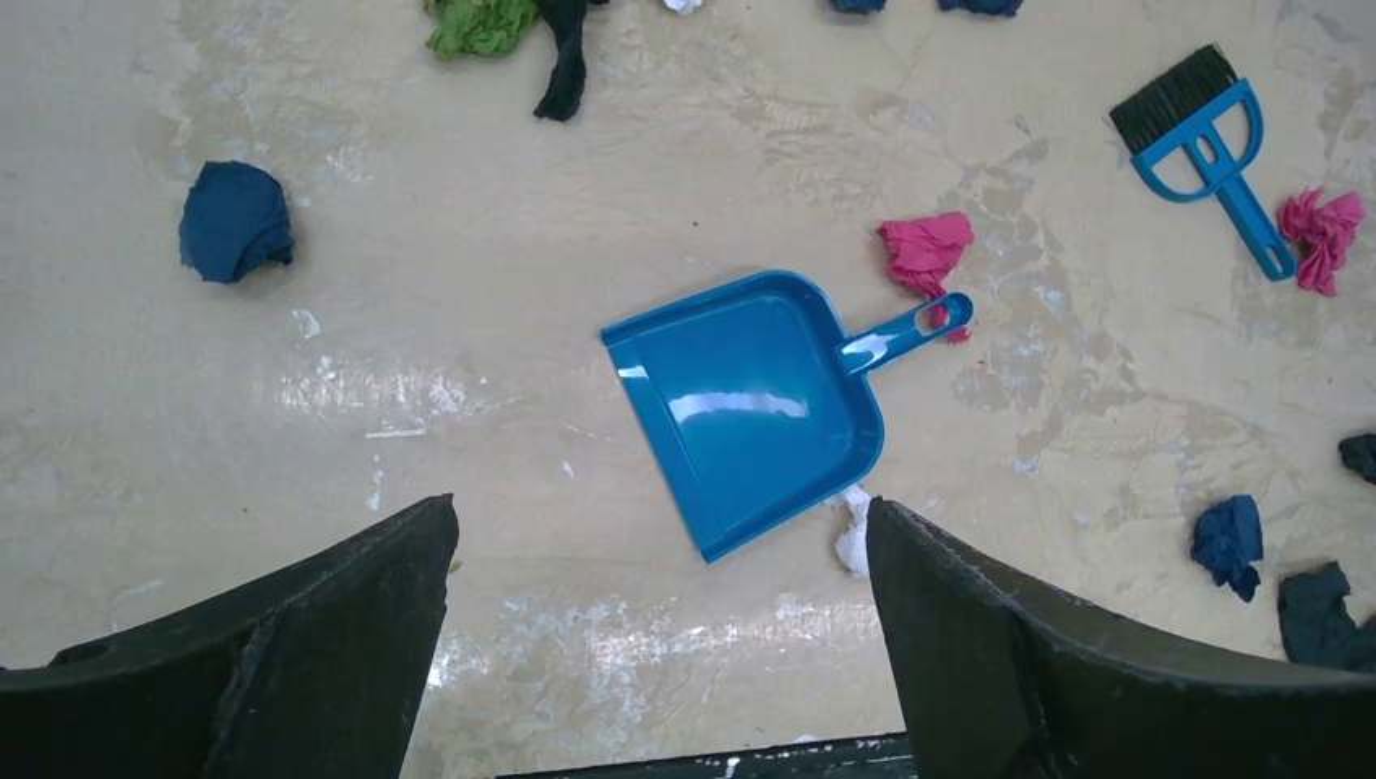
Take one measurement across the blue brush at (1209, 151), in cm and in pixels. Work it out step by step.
True size ~ 15.7 cm
Endpoints: (1159, 76), (1291, 275)
Size in the image = sqrt((1291 - 1159)**2 + (275 - 76)**2) = 239 px
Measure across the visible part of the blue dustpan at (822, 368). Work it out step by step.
True size ~ 18.6 cm
Endpoints: (653, 447), (971, 300)
Size in the image = sqrt((971 - 653)**2 + (447 - 300)**2) = 350 px
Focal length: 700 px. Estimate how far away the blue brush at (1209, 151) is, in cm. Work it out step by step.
Distance = focal length * true size / size in the image = 700 * 15.7 / 239 = 46.0 cm
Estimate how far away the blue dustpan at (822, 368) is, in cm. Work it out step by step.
Distance = focal length * true size / size in the image = 700 * 18.6 / 350 = 37.2 cm
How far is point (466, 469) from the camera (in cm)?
33.0
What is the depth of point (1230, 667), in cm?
6.1
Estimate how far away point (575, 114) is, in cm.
35.6
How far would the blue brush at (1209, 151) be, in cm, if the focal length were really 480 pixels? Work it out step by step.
Distance = focal length * true size / size in the image = 480 * 15.7 / 239 = 31.5 cm
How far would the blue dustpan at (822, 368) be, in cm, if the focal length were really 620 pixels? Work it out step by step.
Distance = focal length * true size / size in the image = 620 * 18.6 / 350 = 32.9 cm
